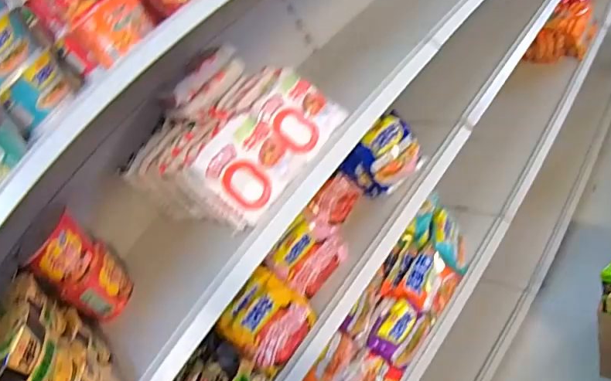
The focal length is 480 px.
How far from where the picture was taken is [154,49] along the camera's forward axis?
0.634 m

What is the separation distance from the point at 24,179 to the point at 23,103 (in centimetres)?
25.7

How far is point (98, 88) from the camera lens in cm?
61.7

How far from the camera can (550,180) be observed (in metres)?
1.855

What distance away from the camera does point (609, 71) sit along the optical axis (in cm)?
211.3

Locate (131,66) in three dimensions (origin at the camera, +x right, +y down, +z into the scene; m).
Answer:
(-0.247, -0.173, 0.619)

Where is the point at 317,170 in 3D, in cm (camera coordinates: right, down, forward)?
(2.1, -3.5, 82.8)

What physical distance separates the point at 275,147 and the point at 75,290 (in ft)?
1.521

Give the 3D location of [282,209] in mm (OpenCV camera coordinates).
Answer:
(-39, 31, 797)

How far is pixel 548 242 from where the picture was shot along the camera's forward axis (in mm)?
1668

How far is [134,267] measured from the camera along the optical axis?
1.027 meters

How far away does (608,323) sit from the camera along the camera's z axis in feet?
3.499

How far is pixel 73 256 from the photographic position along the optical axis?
81.8cm

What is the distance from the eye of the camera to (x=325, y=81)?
1.303m

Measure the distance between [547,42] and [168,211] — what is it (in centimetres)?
159.3
